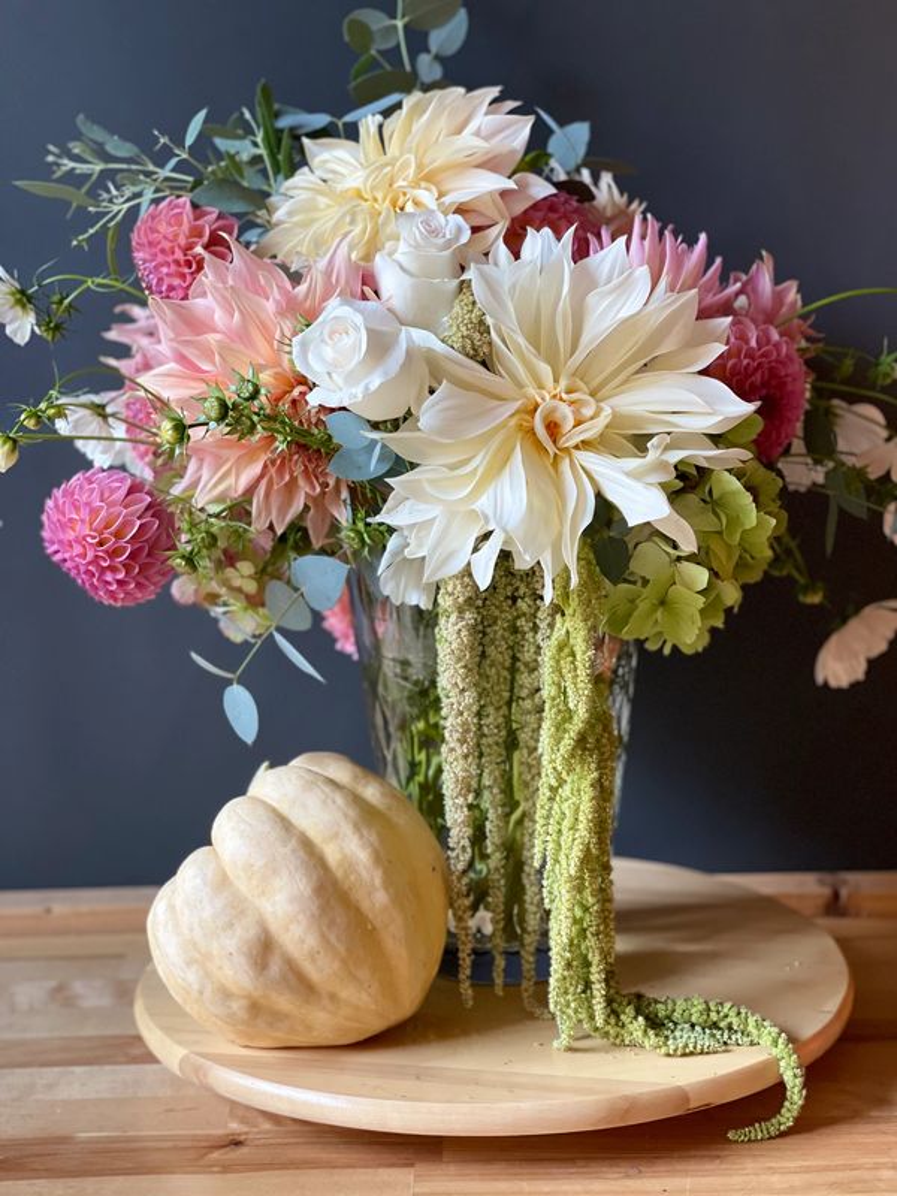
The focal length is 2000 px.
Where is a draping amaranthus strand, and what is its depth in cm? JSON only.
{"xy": [591, 872], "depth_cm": 108.1}
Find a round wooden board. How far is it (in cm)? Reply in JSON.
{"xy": [518, 1045], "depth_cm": 110.7}
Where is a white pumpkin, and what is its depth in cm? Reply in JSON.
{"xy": [307, 911], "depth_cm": 106.1}
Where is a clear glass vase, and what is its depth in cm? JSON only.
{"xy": [420, 740], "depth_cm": 117.6}
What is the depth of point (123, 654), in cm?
140.1
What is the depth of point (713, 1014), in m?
1.11
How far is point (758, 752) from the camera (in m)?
1.43
